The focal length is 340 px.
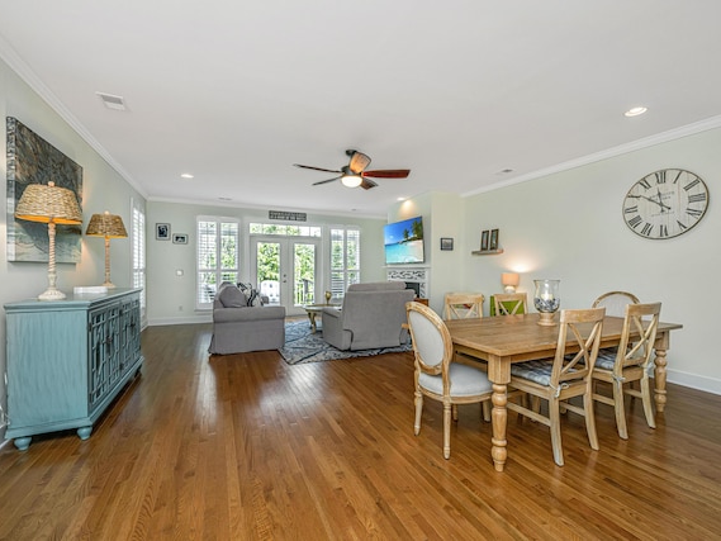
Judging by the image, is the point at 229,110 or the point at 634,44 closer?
the point at 634,44

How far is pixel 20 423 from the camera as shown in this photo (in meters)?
2.37

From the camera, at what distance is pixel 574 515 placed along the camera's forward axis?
164 cm

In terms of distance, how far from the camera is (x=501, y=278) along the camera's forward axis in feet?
18.8

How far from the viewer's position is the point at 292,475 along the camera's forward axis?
2030 millimetres

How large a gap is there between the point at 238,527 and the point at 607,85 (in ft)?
13.0

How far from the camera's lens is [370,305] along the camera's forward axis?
4.85 m

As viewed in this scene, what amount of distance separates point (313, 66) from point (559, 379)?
280cm

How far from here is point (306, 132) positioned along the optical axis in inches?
149

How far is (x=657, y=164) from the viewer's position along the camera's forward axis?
3.71m

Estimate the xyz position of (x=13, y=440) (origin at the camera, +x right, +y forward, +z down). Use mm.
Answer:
(-2397, 2461, 1177)

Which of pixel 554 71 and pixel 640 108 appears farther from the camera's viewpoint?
pixel 640 108

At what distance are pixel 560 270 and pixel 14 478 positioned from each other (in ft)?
19.0

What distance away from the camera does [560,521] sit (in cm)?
160

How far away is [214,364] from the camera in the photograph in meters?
4.44

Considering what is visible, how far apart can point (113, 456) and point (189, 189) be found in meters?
5.50

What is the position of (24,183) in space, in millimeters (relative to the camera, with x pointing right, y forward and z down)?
(-2472, 2622, -646)

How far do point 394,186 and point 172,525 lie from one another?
18.4 ft

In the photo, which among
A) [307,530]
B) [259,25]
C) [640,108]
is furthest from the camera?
[640,108]

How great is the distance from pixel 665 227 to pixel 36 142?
19.9ft

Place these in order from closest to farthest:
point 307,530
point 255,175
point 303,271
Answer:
point 307,530, point 255,175, point 303,271

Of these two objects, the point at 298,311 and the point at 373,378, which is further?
the point at 298,311

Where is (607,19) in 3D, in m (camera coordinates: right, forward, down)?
(1.51, 1.99, -1.53)
